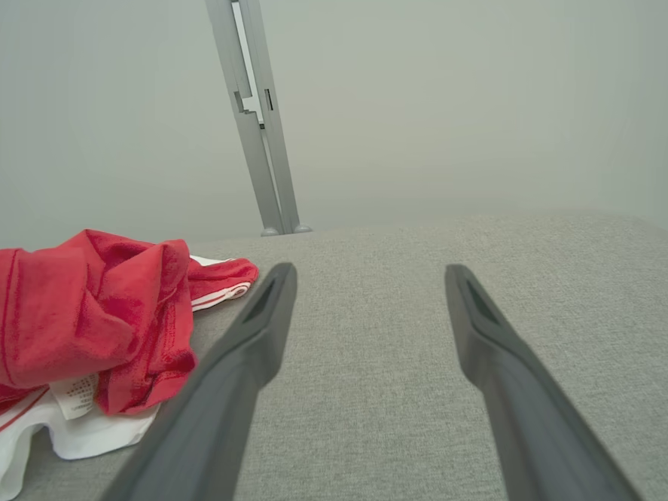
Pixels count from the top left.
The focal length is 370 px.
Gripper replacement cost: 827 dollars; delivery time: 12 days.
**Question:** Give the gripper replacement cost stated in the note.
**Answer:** The gripper replacement cost is 827 dollars.

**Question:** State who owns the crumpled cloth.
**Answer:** The photo can't tell me that.

**Question:** What's the z-distance of the point seen at 79,328 from the camera?
**Answer:** Depth: 20.5 cm.

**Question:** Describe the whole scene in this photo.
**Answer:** Two dark grey gripper fingers reach in over a surface covered in grey woven fabric. A crumpled bundle of red and white cloth lies on the left, and a metal frame or post stands at the back. Behind it all is a plain, pale background.

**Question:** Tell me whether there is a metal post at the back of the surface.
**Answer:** Yes, a silvery metal post stands at the back.

**Question:** I'd like to know which is nearer the camera: the spot at pixel 276,481 or the spot at pixel 362,349.
**Answer:** The spot at pixel 276,481 is nearer the lens.

